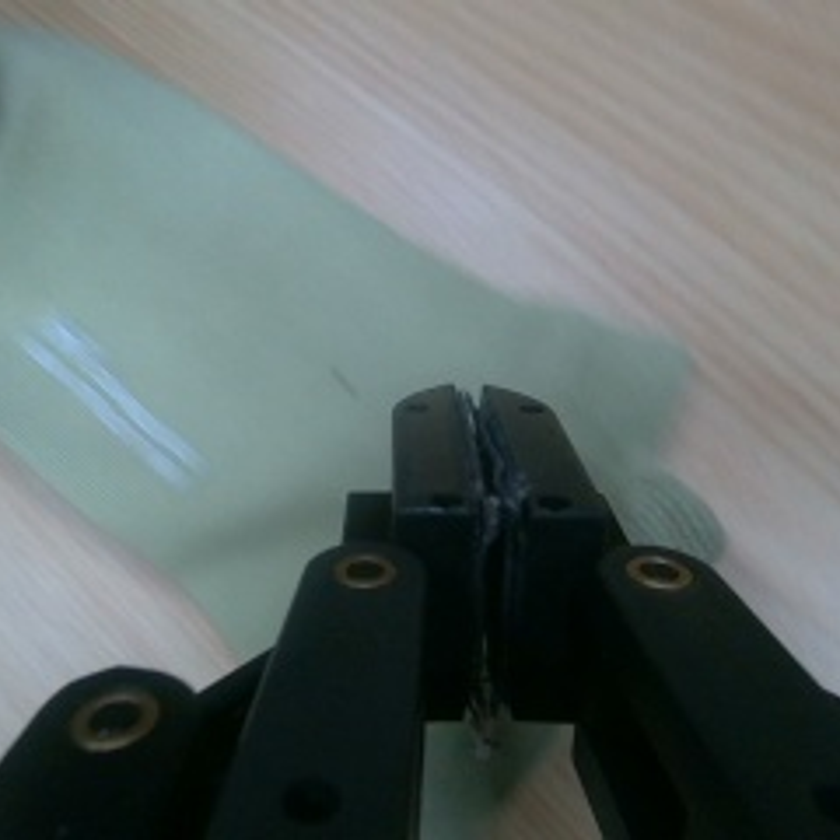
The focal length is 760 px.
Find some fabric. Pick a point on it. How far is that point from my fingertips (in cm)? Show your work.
Where the fingertips would meet: pixel (450, 478), depth ≈ 11.2 cm
Fabric: pixel (183, 323), depth ≈ 14.7 cm
Ahead = object depth - fingertip depth = 14.7 - 11.2 = 3.5 cm
Right of the fingertips ≈ -4.9 cm
Down from the fingertips ≈ -2.7 cm
Total distance = √(ahead² + right² + down²) = √(3.5² + (-4.9)² + (-2.7)²) = 6.6 cm
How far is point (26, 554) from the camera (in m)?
0.14
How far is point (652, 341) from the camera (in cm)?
14.3
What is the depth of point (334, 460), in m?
0.12
